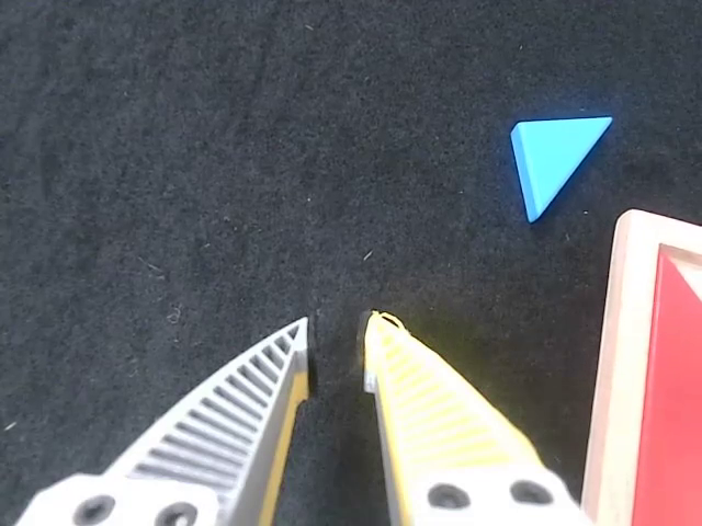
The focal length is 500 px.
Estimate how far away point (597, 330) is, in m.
0.156
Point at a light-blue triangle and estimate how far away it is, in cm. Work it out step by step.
Pixel: (554, 159)
Edge pixels: (513, 126), (574, 173)
Apparent span = sqrt((574 - 513)**2 + (173 - 126)**2) = 77 px
Physical span ~ 2.5 cm
Depth = focal length * physical span / apparent span = 500 * 2.5 / 77 = 16.2 cm
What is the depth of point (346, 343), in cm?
15.3
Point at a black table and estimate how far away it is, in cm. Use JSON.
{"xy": [166, 164], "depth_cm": 16.9}
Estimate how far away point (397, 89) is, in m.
0.180
